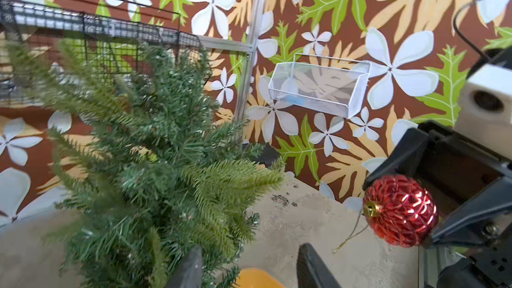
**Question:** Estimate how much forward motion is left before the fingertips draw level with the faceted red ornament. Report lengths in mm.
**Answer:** 71 millimeters.

